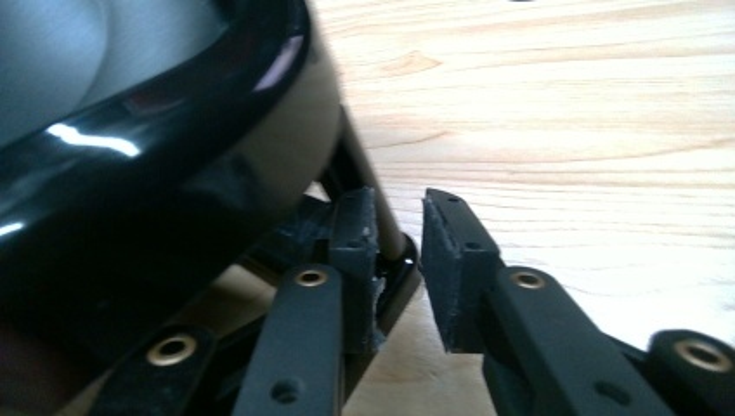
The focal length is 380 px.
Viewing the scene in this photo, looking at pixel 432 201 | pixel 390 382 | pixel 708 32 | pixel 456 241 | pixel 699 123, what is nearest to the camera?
pixel 456 241

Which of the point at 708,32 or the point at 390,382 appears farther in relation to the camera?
the point at 708,32

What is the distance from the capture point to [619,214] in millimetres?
134

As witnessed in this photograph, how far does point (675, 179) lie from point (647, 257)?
0.118 ft

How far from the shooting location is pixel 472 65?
21.6 centimetres

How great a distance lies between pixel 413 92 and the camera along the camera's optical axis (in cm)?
21.8

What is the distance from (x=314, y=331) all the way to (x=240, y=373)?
1.7 cm

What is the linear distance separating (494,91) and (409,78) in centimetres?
5.4

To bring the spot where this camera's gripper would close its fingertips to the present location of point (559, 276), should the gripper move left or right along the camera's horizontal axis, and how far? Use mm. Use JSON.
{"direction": "right", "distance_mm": 57}

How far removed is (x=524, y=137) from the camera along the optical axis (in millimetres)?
170

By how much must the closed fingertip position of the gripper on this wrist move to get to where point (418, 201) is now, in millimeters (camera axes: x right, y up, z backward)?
(14, 11, -54)

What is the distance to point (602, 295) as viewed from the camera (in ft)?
0.392

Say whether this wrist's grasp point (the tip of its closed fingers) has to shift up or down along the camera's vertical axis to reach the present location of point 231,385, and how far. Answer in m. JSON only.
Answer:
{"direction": "down", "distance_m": 0.020}

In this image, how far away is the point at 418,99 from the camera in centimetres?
21.1

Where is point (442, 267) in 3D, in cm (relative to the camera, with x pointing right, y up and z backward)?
(1.7, -1.3, -8.4)

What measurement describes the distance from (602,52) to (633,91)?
3.4 cm

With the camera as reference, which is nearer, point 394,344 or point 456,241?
point 456,241

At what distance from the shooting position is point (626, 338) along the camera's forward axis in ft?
0.362

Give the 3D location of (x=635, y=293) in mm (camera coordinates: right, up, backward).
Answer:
(84, -27, -117)

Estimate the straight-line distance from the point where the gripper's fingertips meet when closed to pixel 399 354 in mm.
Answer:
44

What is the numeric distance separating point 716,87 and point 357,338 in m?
0.183

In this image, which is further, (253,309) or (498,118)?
(498,118)

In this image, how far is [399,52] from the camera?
24.9 centimetres

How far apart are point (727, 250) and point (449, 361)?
9.3 cm

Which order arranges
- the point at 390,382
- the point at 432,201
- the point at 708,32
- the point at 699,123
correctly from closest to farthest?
1. the point at 432,201
2. the point at 390,382
3. the point at 699,123
4. the point at 708,32

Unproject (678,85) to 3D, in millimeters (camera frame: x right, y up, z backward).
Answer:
(135, 53, -162)

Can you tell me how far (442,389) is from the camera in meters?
0.117
